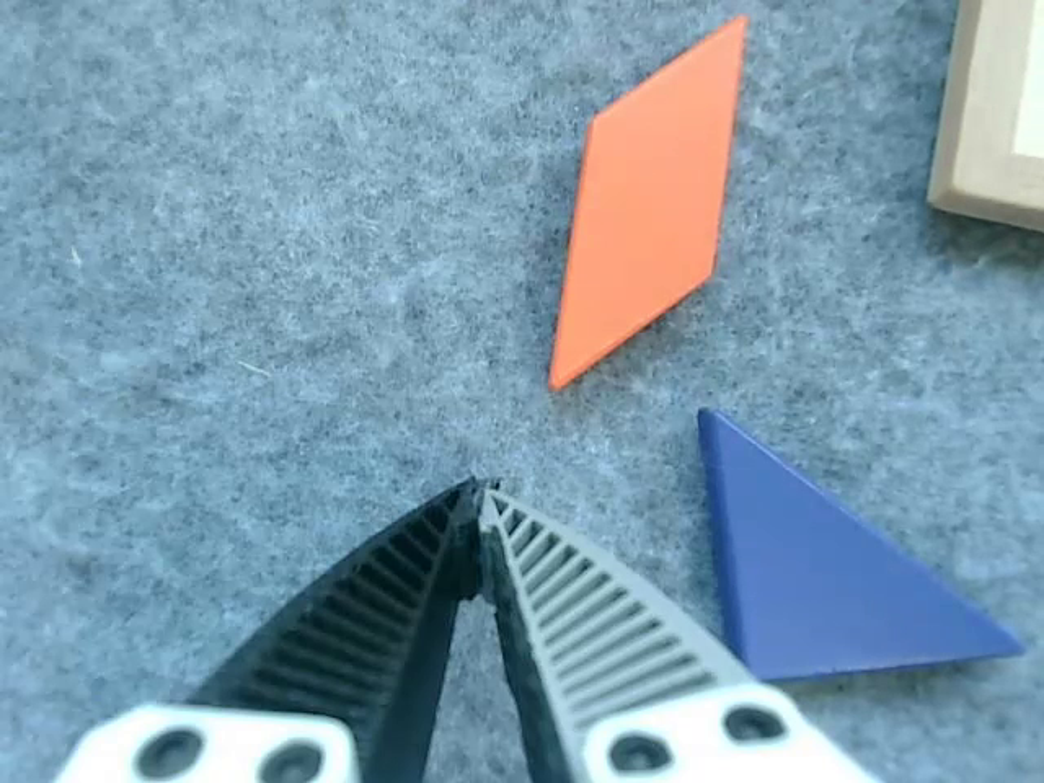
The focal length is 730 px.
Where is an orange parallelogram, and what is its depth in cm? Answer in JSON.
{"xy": [650, 194], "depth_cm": 12.6}
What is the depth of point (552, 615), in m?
0.092
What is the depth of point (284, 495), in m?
0.132
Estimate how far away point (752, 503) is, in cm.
12.3
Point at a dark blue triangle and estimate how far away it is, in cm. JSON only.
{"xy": [824, 596], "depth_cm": 12.0}
